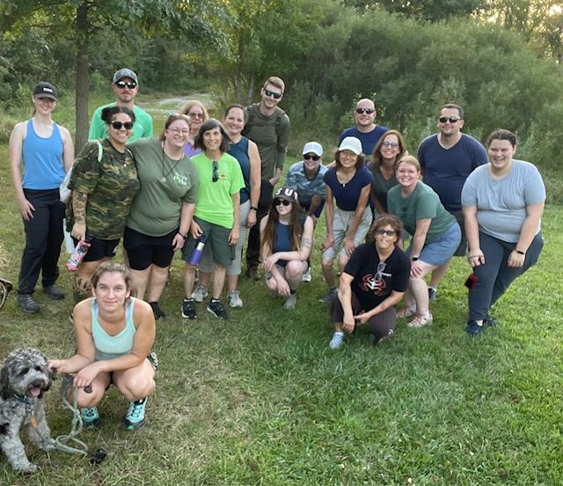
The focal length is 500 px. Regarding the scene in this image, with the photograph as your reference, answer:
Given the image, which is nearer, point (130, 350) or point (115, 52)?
point (130, 350)

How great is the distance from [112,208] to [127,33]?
665 centimetres

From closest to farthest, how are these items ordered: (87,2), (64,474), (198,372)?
(64,474)
(198,372)
(87,2)

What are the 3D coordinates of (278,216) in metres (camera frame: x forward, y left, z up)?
(4.82, 0.03, 0.26)

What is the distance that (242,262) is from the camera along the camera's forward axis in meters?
6.11

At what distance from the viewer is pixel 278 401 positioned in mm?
3512

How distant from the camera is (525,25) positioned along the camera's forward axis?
22.2m

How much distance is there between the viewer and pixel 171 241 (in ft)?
13.9

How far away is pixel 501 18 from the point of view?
2181 cm

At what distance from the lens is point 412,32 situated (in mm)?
15375

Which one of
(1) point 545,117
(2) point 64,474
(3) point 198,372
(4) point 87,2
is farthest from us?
(1) point 545,117

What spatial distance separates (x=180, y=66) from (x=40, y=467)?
109 feet

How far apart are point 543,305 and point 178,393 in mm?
3960

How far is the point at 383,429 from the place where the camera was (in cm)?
323

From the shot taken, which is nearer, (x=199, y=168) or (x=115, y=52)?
(x=199, y=168)

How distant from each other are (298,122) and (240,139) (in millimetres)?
10828

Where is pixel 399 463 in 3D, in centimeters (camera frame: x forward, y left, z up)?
(296, -70, -130)

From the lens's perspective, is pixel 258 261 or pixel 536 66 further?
pixel 536 66

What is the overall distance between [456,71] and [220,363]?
13100 millimetres

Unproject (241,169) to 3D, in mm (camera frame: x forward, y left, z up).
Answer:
(4766, 380, 696)

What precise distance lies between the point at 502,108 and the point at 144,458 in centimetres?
1316

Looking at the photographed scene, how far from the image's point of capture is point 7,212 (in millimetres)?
7039

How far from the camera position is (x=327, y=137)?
47.8ft
